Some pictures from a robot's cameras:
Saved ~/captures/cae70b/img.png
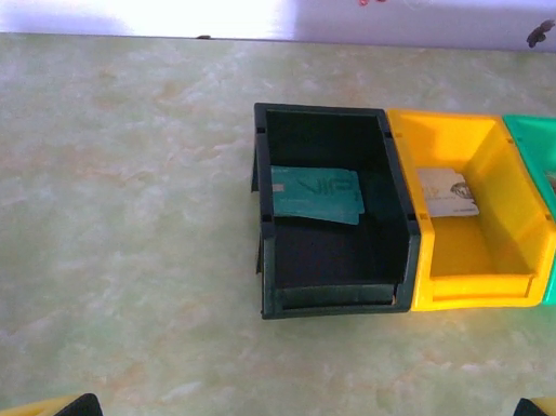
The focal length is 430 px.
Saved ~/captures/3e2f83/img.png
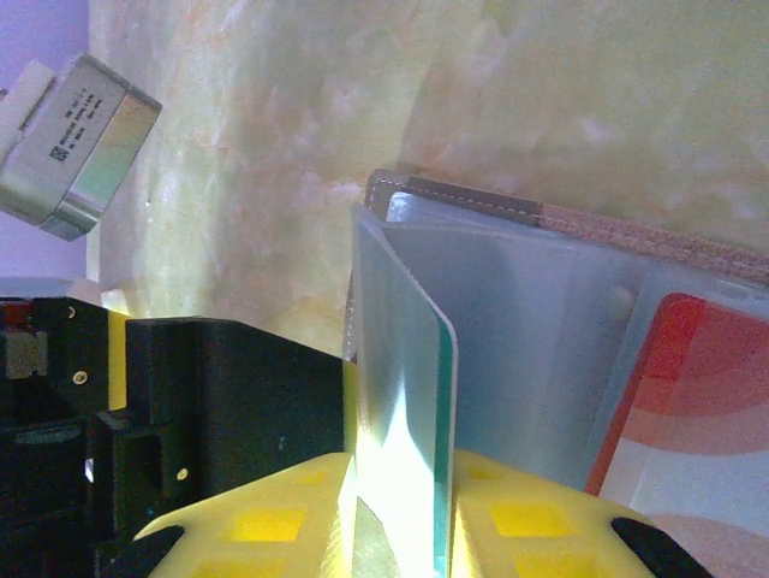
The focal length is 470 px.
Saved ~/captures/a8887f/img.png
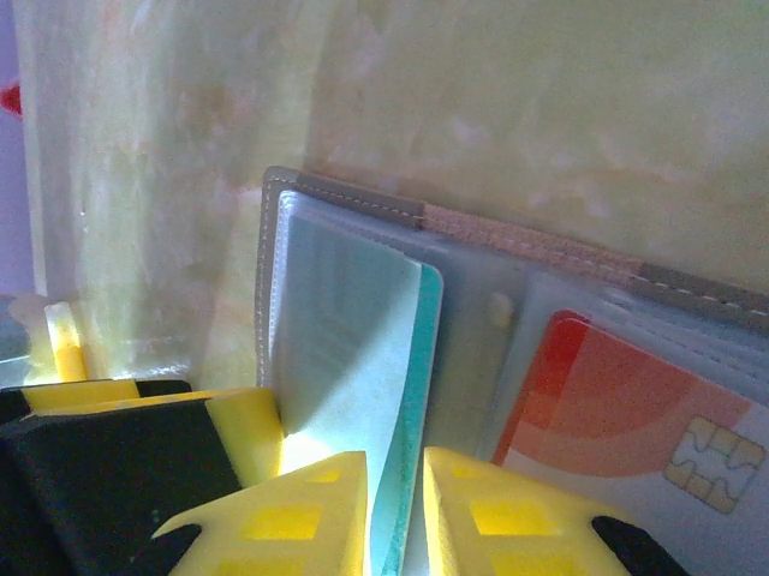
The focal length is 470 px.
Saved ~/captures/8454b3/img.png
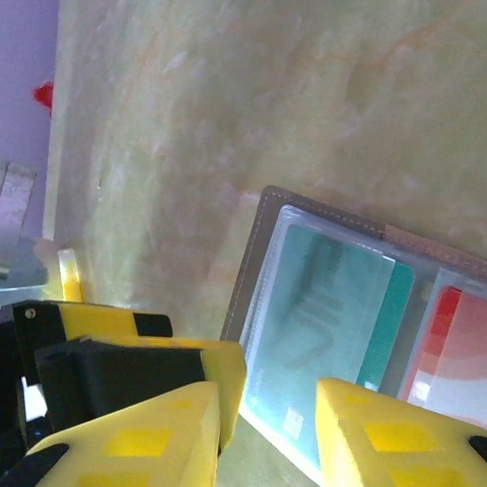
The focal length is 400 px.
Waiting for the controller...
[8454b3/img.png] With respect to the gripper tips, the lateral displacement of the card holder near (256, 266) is 0.4 cm left.
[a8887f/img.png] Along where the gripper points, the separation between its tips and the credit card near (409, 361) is 1.5 cm.
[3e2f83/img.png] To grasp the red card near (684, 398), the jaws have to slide right.
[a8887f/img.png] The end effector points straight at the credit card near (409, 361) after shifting 0.3 cm right and 1.6 cm up.
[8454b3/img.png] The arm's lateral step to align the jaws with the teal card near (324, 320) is 2.3 cm right.
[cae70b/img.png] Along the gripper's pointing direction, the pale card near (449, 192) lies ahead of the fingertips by 34.9 cm.
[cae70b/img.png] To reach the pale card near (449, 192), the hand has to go right.
